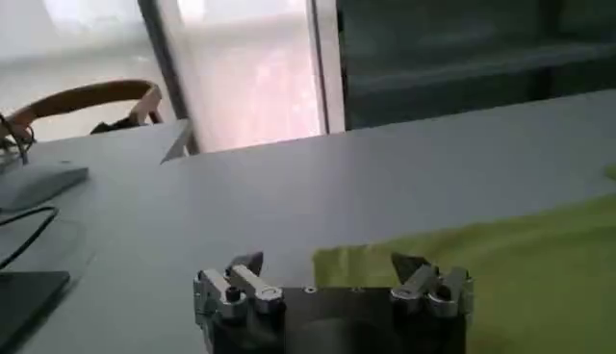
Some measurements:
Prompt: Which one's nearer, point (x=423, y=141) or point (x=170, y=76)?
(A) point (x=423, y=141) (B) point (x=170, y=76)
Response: A

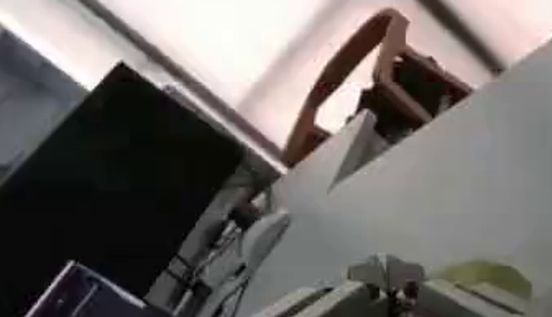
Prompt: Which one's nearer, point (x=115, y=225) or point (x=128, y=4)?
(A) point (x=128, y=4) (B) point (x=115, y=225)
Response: B

